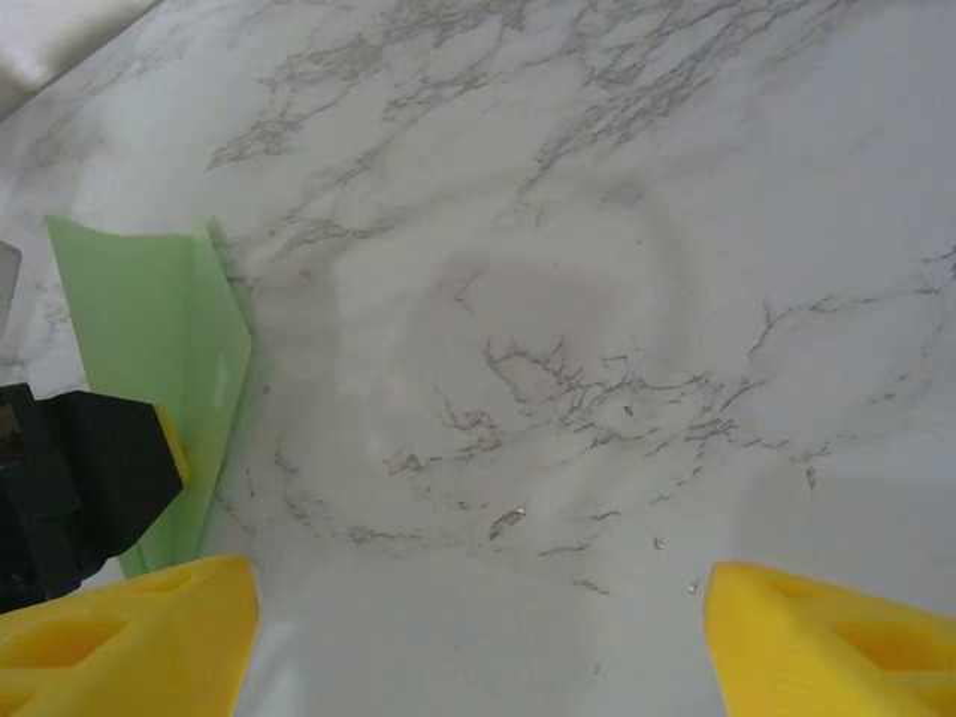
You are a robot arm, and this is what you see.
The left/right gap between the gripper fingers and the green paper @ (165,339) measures 6.0 inches to the left.
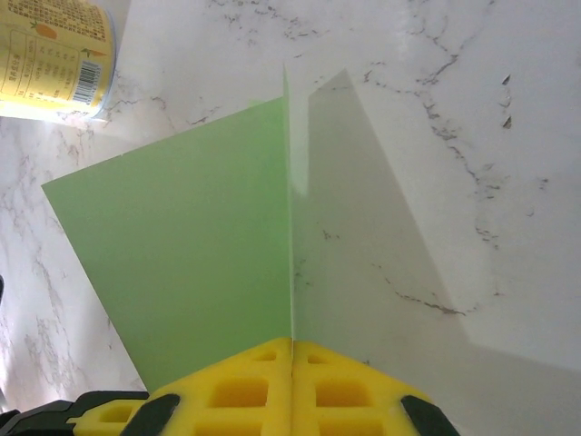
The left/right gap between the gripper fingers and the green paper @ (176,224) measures 1.6 inches to the left.
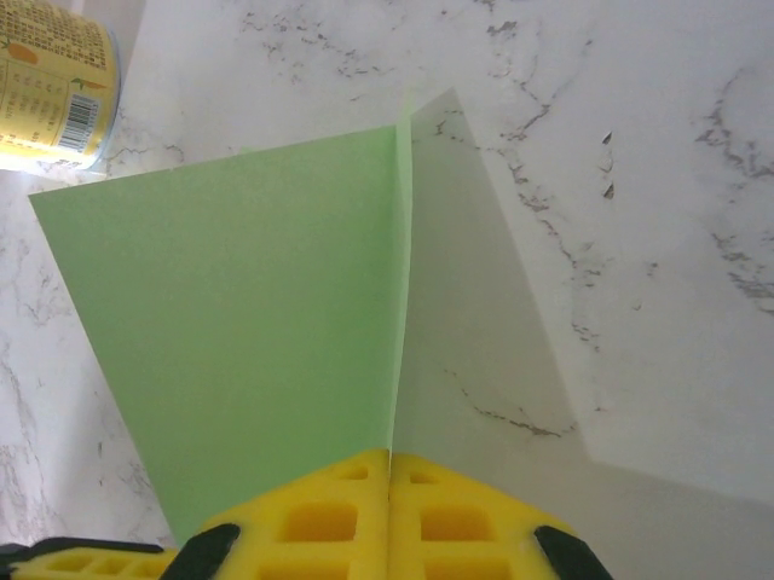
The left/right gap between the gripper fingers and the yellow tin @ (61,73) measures 5.8 inches to the left.
